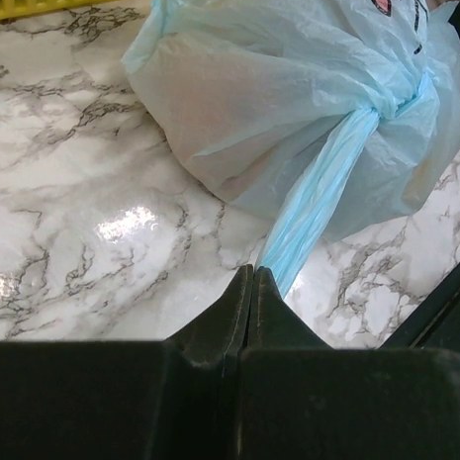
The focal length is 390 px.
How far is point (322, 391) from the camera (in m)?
0.031
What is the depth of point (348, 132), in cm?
20.1
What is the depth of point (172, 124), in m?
0.277
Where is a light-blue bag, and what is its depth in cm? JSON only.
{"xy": [314, 103], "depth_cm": 21.5}
